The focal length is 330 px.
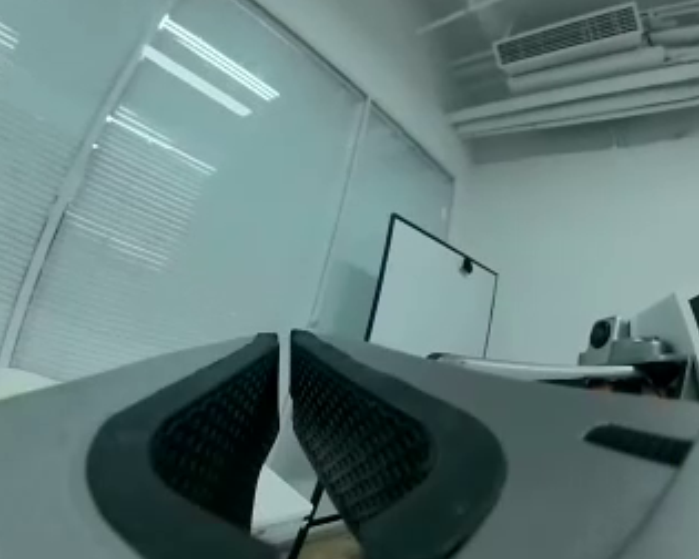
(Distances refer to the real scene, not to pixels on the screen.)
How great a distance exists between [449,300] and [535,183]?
1.214m

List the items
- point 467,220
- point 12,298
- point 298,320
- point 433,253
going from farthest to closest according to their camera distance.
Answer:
1. point 467,220
2. point 433,253
3. point 298,320
4. point 12,298

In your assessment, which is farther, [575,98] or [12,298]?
[575,98]

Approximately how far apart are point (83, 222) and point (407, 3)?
2.434 metres

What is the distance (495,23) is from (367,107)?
4.518 feet

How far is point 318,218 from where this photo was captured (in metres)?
1.535

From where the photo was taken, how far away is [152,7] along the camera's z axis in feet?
2.512

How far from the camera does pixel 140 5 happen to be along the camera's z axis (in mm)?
736

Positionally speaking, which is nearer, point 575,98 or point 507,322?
point 575,98

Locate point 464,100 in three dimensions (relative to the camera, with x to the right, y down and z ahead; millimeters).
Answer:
(1039, -1421, 2563)

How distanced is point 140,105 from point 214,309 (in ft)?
2.598

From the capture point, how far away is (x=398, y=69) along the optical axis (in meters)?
1.835

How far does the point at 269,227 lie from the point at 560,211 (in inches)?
78.85

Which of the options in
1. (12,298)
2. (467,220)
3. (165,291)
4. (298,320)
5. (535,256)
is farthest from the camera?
(467,220)

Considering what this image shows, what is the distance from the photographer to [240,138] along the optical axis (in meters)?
1.165

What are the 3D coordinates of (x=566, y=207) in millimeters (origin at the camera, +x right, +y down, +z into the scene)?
(1513, -401, 2204)

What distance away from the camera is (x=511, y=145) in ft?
8.195

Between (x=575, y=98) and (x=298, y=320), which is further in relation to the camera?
(x=575, y=98)

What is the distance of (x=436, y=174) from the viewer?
91.00 inches

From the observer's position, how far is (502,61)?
1.808 metres

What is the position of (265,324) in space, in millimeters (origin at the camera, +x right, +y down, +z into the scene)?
(-340, 198, 1403)

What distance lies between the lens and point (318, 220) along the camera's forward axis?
1.537 m

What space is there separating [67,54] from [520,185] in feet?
9.145
